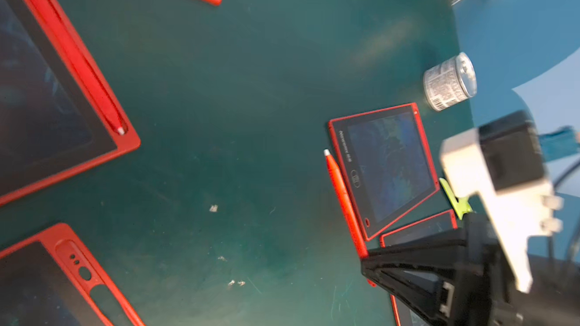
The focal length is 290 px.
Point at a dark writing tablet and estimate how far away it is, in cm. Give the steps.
Pixel: (378, 139)
Opposite edges: (371, 112), (401, 216)
Apparent span = √((401 − 371)² + (216 − 112)²) = 108 px
Actual span ≈ 14.0 cm
Distance = focal length × actual span ÷ apparent span = 290 × 14.0 ÷ 108 = 37.6 cm
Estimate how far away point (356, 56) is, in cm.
39.5
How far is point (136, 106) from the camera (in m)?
0.21
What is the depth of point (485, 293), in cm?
18.5
